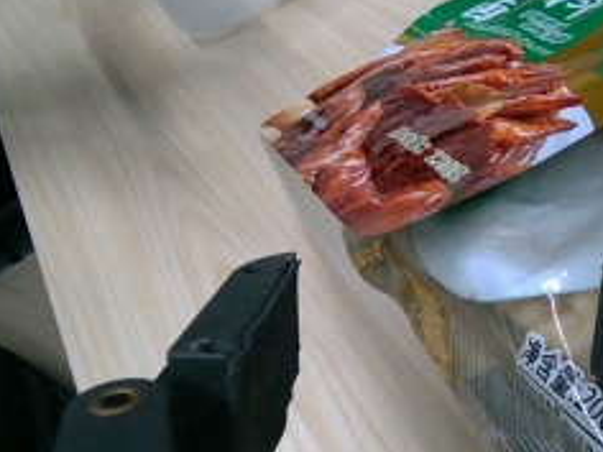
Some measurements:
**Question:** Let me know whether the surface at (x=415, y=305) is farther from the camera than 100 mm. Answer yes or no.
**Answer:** yes

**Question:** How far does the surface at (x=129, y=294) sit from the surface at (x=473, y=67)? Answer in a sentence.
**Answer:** It comes to 170 mm.

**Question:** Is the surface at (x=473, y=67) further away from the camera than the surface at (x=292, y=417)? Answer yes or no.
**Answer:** yes

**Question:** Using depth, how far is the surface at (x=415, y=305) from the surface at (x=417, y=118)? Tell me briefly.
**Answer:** Best guess: 71 mm.

